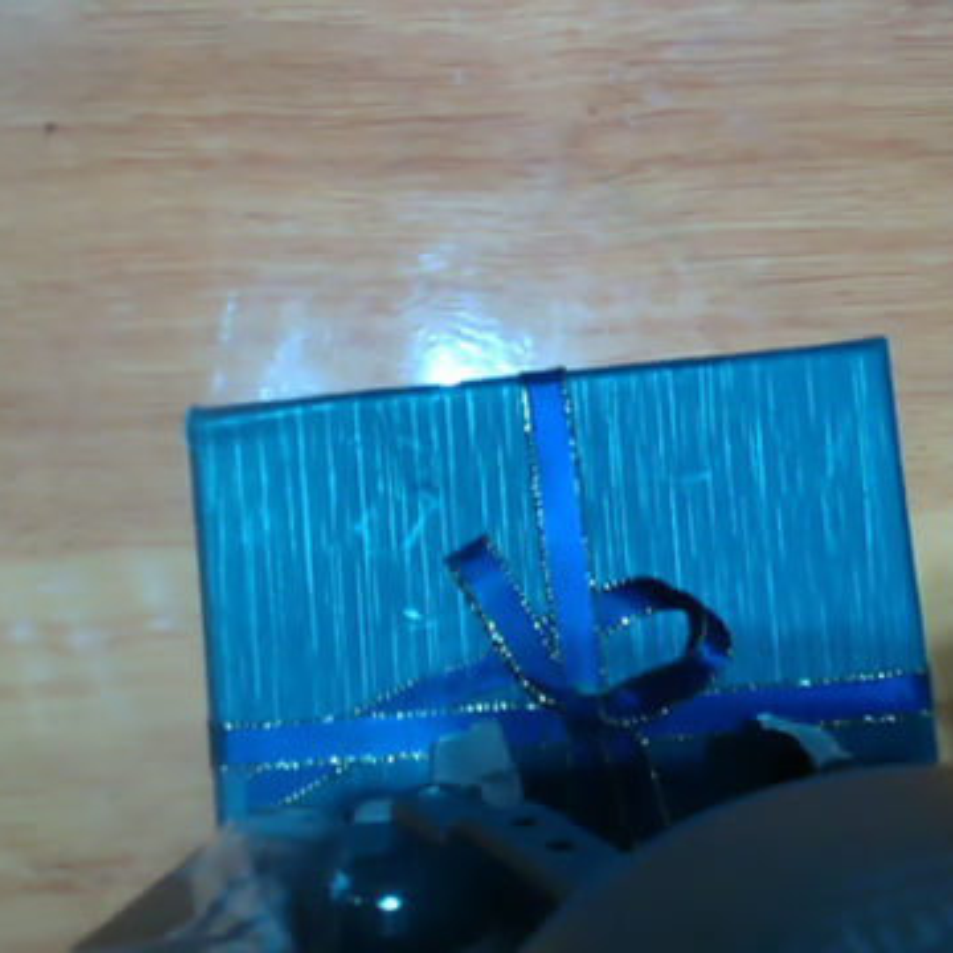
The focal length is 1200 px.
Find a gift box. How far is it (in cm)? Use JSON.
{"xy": [583, 557], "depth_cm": 24.9}
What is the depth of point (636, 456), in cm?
25.1
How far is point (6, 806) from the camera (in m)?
0.331
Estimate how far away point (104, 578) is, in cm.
33.4
